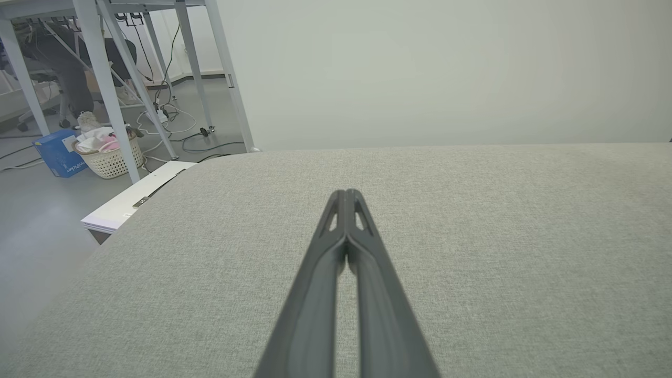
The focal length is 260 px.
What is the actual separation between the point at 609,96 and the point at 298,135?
2.539ft

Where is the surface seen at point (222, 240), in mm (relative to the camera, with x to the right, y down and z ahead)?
(-134, 72, 301)

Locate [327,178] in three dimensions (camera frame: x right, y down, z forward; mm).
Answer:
(-13, -1, 385)

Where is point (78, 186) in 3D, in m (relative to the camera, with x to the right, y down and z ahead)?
(-1.281, 0.037, 1.217)

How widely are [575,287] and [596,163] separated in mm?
283

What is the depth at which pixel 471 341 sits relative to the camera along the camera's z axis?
194 mm

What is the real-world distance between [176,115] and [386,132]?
1.89m

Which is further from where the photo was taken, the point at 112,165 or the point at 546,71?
the point at 112,165

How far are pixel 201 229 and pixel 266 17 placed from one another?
0.51 metres

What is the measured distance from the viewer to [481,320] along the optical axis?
0.671ft

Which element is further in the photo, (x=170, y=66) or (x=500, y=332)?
(x=170, y=66)

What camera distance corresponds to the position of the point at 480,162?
1.311 feet

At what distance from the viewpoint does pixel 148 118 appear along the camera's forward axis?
6.193 ft

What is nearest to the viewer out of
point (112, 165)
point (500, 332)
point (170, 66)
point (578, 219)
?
point (500, 332)

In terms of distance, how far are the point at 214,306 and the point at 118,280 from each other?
0.427ft

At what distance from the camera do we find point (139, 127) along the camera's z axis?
69.67 inches

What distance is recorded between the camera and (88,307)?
0.802ft

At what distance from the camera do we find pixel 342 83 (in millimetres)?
642

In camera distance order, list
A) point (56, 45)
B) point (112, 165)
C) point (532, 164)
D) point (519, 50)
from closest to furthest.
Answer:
1. point (532, 164)
2. point (519, 50)
3. point (112, 165)
4. point (56, 45)

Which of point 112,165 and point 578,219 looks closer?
point 578,219

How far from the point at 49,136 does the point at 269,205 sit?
1.63 m

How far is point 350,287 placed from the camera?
23.6 cm

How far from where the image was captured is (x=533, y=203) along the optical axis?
30.6 centimetres
